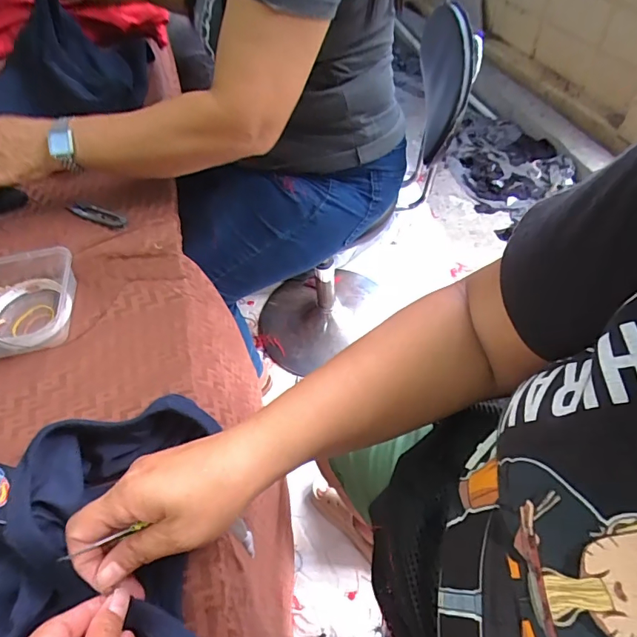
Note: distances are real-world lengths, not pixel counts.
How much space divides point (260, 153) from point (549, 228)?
0.392 meters

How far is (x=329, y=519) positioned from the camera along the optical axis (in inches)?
37.73

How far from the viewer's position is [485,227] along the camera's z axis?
1526 mm

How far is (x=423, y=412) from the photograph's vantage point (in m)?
0.321

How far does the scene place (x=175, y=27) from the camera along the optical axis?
3.419 feet

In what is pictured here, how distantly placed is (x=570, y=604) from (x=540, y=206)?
0.228 meters

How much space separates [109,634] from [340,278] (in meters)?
1.153

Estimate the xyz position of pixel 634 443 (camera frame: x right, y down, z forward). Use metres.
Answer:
(0.122, 0.048, 0.175)

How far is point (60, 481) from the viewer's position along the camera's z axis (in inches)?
12.37

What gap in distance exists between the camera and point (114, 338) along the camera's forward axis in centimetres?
46.0

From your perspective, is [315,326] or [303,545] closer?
[303,545]

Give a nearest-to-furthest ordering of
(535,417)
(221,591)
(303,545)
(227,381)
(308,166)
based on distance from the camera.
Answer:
(535,417) → (221,591) → (227,381) → (308,166) → (303,545)

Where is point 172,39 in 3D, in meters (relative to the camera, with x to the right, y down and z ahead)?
(-0.354, -0.674, 1.091)

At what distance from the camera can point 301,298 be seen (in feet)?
4.452

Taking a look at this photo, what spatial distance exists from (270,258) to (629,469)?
626 mm

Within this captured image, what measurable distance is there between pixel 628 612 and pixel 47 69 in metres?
0.959

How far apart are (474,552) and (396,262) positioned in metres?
1.269

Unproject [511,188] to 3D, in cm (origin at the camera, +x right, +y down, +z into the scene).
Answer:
(67.8, -45.7, 158.7)

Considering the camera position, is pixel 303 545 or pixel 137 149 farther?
pixel 303 545

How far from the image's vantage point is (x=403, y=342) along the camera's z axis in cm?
31.1

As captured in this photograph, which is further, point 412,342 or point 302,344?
point 302,344

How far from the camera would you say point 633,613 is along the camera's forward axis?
0.531 feet

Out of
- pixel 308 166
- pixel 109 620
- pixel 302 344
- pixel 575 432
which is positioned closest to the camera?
pixel 575 432
